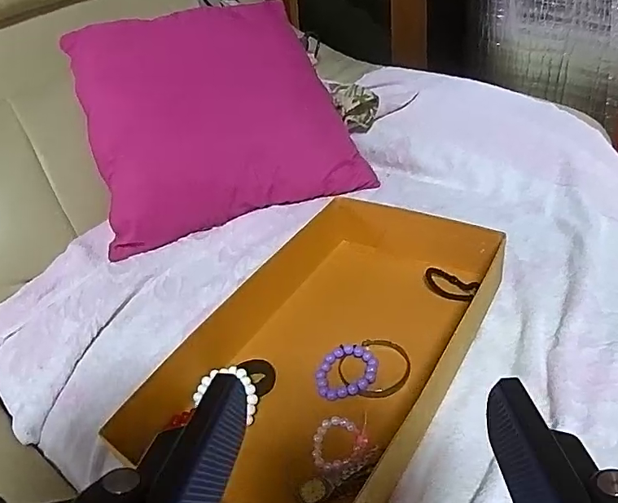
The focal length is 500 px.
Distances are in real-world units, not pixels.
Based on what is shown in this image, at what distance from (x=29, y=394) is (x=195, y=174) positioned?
341 millimetres

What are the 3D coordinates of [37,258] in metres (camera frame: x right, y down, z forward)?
(-0.382, 0.009, 0.629)

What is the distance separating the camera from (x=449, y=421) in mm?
378

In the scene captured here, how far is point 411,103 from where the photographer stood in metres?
0.819

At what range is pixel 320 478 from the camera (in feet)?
1.120

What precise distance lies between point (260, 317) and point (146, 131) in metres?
0.311

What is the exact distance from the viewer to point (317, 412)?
0.400m

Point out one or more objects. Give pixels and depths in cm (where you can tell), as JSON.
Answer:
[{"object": "purple bead bracelet", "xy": [347, 371]}, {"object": "gold bangle", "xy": [387, 367]}, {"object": "white bead bracelet", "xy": [250, 390]}, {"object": "watch", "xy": [314, 491], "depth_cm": 33.3}, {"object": "magenta pillow", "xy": [208, 118], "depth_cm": 65.6}, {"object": "orange tray", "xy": [233, 322], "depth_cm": 46.0}]

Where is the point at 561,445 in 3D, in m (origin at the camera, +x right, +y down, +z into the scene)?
(0.049, 0.038, 0.084)

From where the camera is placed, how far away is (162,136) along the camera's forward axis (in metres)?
0.632

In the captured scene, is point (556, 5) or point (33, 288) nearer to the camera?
point (33, 288)

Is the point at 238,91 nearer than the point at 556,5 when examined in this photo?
Yes

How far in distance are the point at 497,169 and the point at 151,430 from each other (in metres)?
0.589

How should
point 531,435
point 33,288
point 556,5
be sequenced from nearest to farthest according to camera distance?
point 531,435 < point 33,288 < point 556,5

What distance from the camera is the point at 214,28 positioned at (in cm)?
70.4

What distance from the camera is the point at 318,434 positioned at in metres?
0.381

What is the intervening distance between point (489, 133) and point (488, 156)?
0.050 meters

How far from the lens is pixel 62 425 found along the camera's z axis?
0.453m
